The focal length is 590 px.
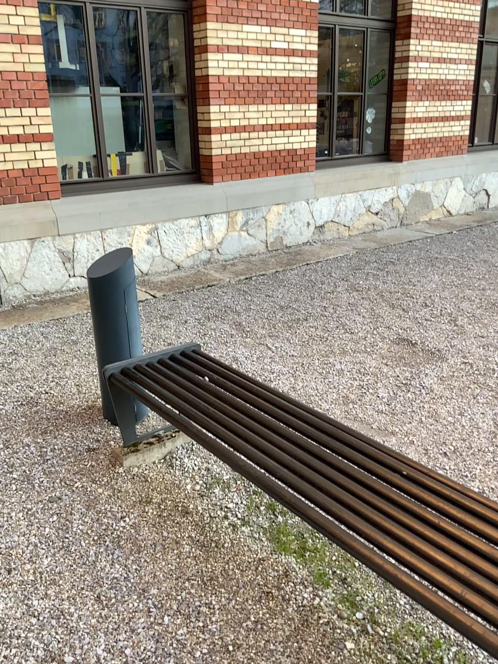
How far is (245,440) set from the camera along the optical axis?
2.22 m

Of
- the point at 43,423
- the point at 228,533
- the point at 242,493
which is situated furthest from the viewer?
the point at 43,423

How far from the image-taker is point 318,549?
7.70ft

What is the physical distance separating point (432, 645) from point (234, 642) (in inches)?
25.0

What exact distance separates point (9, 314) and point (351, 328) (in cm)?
281

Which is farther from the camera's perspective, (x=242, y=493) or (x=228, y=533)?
(x=242, y=493)

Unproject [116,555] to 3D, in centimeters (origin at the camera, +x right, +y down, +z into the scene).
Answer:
(-52, 87, 233)

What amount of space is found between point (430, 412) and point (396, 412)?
0.19 meters

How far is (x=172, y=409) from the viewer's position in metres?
2.47

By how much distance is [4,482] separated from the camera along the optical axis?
279 centimetres

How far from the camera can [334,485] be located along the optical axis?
1.94 metres

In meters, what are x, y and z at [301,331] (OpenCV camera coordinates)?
(0.41, -0.01, 4.69)

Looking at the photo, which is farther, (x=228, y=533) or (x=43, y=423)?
(x=43, y=423)

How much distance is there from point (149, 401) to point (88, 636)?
3.03ft

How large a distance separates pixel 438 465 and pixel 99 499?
63.5 inches

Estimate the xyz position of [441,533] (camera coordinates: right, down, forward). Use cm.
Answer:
(55, 58, 172)

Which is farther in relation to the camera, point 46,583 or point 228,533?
point 228,533

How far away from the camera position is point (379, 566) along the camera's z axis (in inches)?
63.4

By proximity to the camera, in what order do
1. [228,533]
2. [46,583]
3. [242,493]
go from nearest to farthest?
1. [46,583]
2. [228,533]
3. [242,493]

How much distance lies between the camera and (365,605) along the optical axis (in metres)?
2.08

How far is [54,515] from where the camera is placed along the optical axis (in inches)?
100

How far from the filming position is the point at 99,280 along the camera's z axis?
3042 millimetres

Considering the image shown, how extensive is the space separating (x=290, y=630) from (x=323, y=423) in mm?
734
